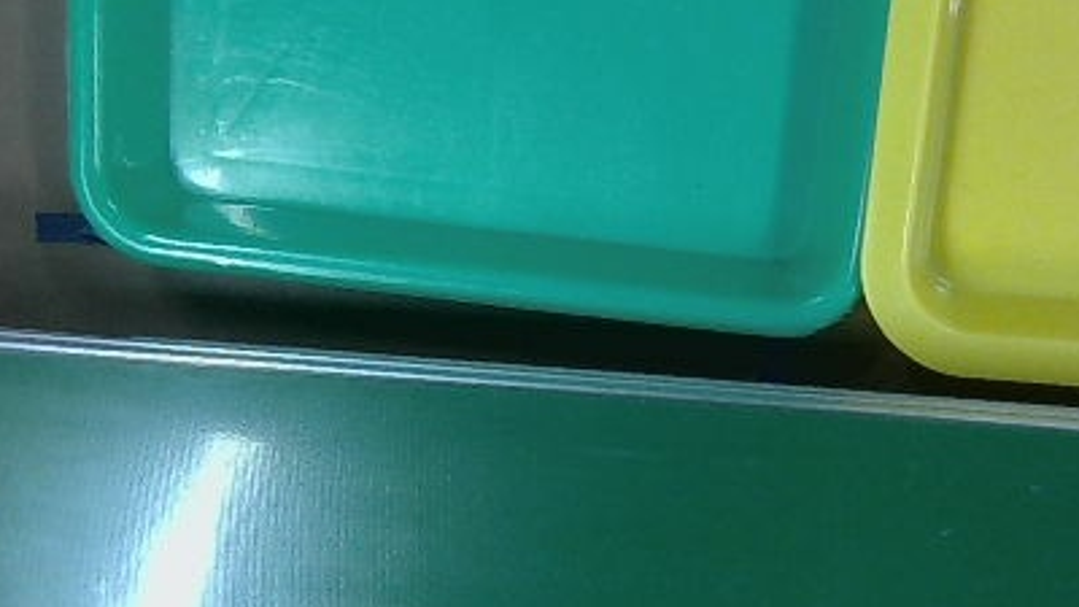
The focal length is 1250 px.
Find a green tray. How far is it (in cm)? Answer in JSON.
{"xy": [459, 36], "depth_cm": 39.6}
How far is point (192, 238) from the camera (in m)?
0.40
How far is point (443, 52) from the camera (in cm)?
39.7
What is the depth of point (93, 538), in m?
0.37
